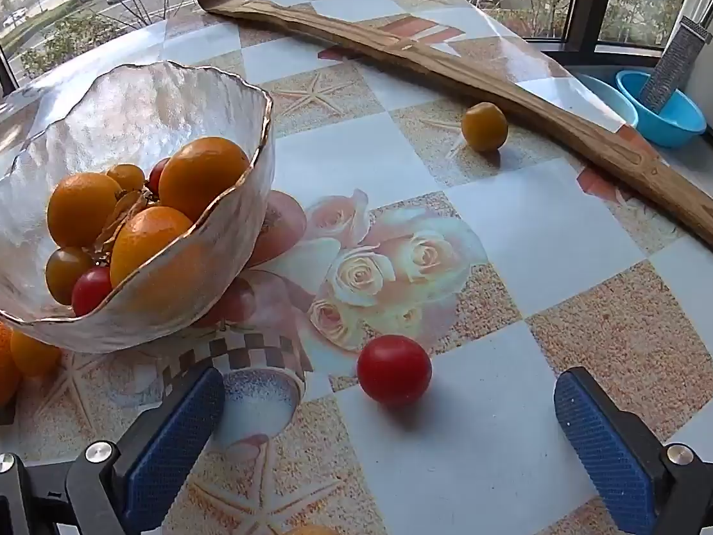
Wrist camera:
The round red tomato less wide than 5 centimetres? Yes
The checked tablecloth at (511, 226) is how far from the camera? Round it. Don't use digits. Fifteen centimetres
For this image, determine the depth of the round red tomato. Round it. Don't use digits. Ten centimetres
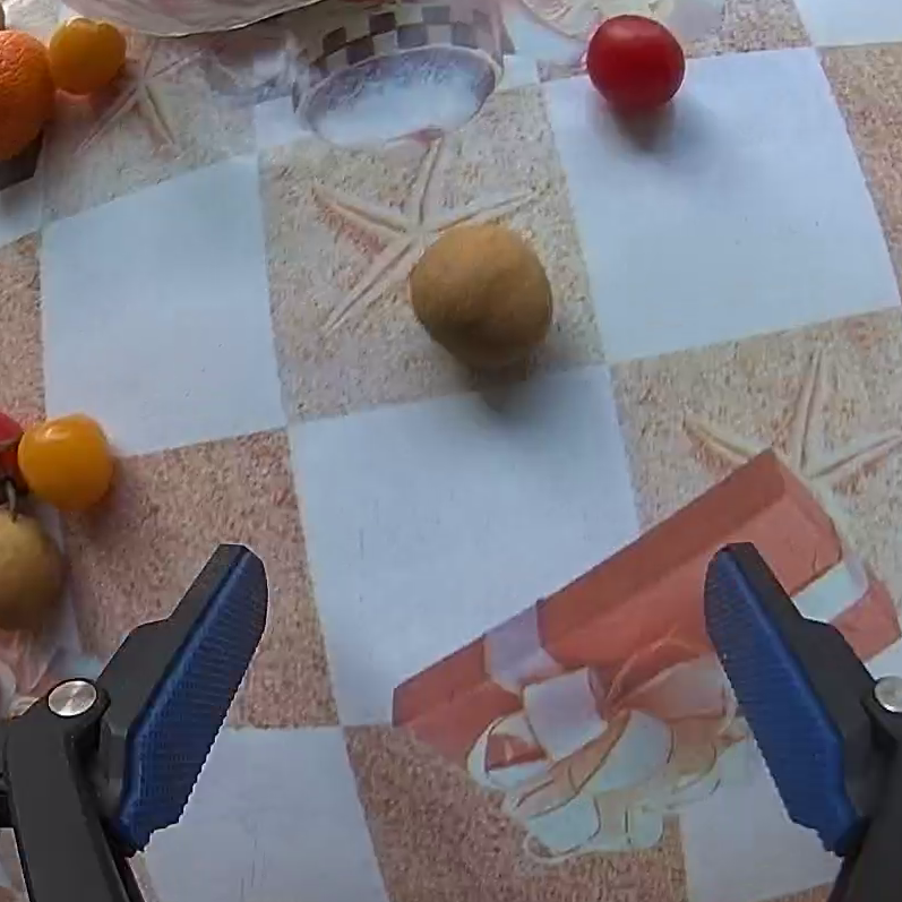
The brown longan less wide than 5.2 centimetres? Yes
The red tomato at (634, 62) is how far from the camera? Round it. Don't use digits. Thirteen centimetres
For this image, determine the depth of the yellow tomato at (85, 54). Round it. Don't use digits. Fourteen centimetres
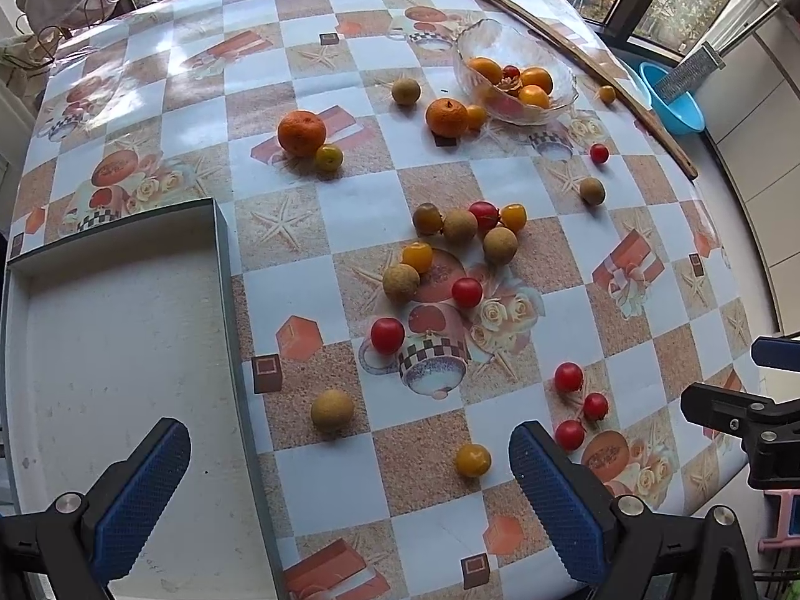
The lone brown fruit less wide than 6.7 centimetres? Yes
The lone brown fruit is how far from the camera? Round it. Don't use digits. Twenty-three centimetres
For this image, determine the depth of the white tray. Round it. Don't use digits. Twenty-four centimetres
